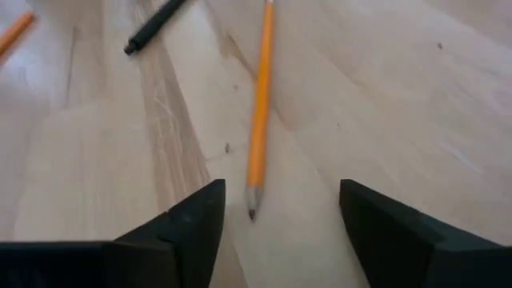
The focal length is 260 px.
To reach the orange pencil seen at (258, 104), the black pen seen at (154, 26) would have to move horizontally in the image, toward the right.
Toward the black pen seen at (154, 26), the orange pencil seen at (258, 104) must move in the image in this vertical direction: up.
